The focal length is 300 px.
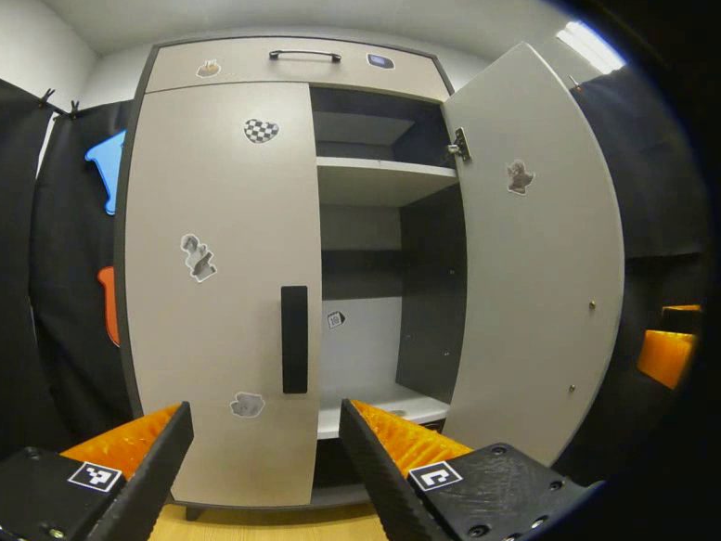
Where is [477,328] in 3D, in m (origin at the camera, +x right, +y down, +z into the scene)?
(0.171, 0.088, 0.395)

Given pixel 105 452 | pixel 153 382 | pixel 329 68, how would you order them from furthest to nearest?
1. pixel 329 68
2. pixel 153 382
3. pixel 105 452

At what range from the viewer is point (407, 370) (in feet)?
2.02

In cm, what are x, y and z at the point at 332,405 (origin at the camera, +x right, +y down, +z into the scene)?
(-3.9, 29.5, 51.9)

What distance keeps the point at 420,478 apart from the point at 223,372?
1.047 feet

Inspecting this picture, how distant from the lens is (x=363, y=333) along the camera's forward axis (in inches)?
25.46

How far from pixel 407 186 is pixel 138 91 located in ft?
1.50

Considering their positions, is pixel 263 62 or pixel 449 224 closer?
pixel 263 62

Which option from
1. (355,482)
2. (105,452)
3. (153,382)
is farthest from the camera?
(355,482)

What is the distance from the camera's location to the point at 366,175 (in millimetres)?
422

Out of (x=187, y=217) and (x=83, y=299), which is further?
(x=83, y=299)

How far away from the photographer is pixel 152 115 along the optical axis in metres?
0.28

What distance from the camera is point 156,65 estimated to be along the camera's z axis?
0.894ft

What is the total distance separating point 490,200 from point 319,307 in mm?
271

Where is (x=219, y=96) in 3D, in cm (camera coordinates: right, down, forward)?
(-17.1, -28.0, 31.1)

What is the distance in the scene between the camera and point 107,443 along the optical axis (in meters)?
0.06

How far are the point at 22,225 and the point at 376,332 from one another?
1030 mm

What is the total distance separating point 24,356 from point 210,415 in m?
0.70

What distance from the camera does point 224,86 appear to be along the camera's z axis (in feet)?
1.02

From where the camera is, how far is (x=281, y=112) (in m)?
0.34

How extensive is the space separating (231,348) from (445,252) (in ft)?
1.22

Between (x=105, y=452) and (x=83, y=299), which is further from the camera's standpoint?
(x=83, y=299)

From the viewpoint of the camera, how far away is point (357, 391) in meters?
0.62
